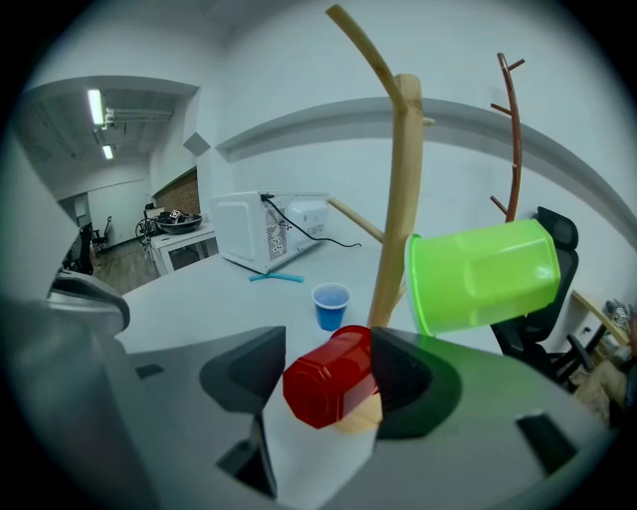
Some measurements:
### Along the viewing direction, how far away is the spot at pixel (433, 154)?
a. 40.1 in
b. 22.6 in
b. 22.6 in

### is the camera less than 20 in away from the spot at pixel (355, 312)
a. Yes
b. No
a. Yes

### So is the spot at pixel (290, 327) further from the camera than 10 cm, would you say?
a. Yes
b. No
a. Yes

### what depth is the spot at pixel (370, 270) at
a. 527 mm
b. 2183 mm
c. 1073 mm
a. 527 mm

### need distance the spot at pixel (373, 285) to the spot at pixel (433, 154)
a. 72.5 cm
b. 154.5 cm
a. 72.5 cm

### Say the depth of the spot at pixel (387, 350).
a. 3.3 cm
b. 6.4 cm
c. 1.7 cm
b. 6.4 cm

